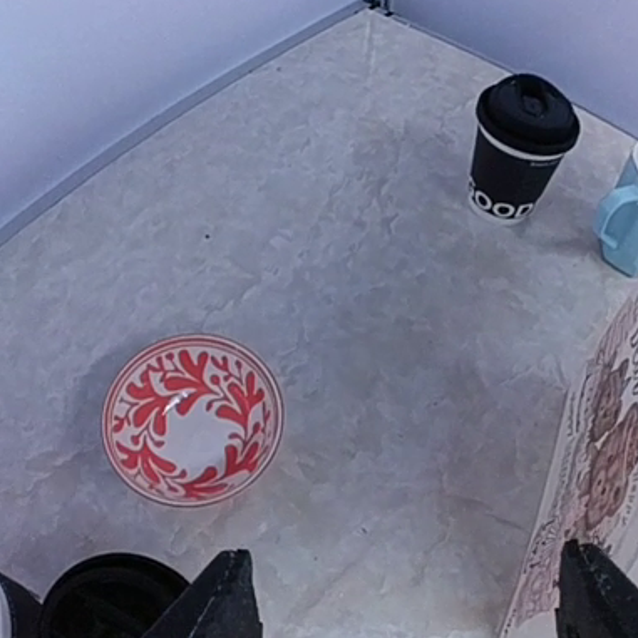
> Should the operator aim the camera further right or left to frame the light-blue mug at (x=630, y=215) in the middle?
right
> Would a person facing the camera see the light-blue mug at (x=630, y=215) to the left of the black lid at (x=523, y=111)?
yes
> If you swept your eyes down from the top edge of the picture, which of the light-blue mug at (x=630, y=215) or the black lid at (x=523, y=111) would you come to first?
the black lid
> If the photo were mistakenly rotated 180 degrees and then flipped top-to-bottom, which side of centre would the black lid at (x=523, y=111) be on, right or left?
left
